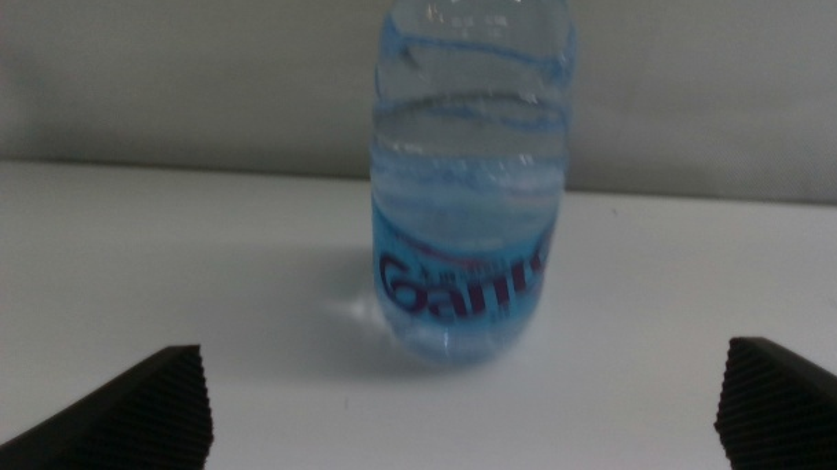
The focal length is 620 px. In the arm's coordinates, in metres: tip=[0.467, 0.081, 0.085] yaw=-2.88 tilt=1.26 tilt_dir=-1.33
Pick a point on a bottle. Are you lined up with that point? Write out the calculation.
Bottle: at (467, 182)
Going straight down, the gripper lands: below the picture
Gap right in the picture ~ 0.002 m
Gap up in the picture ~ 0.075 m
Picture right, in the arm's axes = (cos(yaw), sin(yaw)) = (cos(-2.88), sin(-2.88)) = (-0.966, -0.259)
Picture up, in the arm's axes = (-sin(yaw), cos(yaw)) = (0.259, -0.966)
Move = gap right * picture right + gap up * picture up = 0.002 * (-0.966, -0.259) + 0.075 * (0.259, -0.966) = (0.017, -0.073) m
Target = tip + move = (0.467, 0.081) + (0.017, -0.073) = (0.484, 0.008) m
Distance to move = sqrt(0.017**2 + (-0.073)**2) = 0.075 m
Lined up (within 0.02 m)? 0.075 >= 0.02, so no
